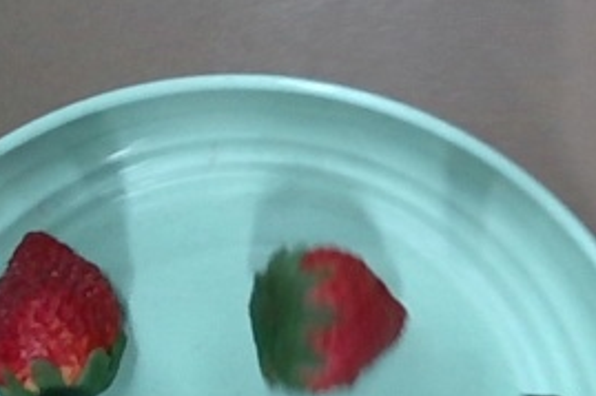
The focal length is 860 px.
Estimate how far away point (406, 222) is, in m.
0.20
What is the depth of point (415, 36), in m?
0.21
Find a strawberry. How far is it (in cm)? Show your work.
Position in the image: (329, 317)
Endpoints: (262, 369), (366, 265)
Apparent span = sqrt((366 - 262)^2 + (369 - 265)^2) = 147 px
Actual span: about 3.1 cm
Depth = focal length * actual span / apparent span = 860 * 3.1 / 147 = 18.1 cm
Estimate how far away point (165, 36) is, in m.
0.21
